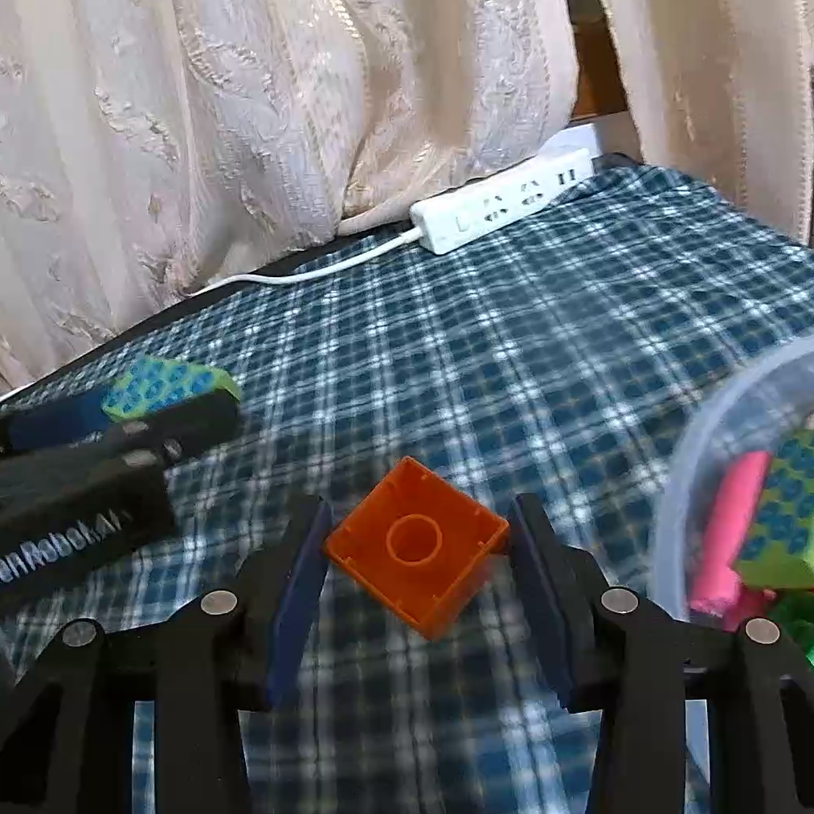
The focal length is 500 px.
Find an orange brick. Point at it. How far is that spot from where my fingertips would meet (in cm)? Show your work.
Where the fingertips would meet: pixel (428, 515), depth ≈ 12.9 cm
Orange brick: pixel (417, 557), depth ≈ 11.2 cm
Forward = object depth - fingertip depth = 11.2 - 12.9 = -1.7 cm
Right of the fingertips ≈ -0.3 cm
Down from the fingertips ≈ 0.6 cm
Straight-line distance = √(forward² + right² + down²) = √((-1.7)² + (-0.3)² + 0.6²) = 1.8 cm
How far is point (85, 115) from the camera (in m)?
0.379
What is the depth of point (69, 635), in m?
0.061
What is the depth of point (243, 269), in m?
0.527
